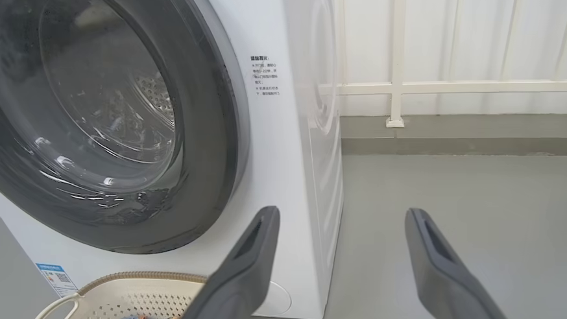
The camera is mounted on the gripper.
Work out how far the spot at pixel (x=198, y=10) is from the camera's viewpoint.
32.6cm.
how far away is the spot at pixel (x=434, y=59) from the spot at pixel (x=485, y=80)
18.9cm.
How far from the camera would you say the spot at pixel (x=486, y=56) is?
101.5cm.
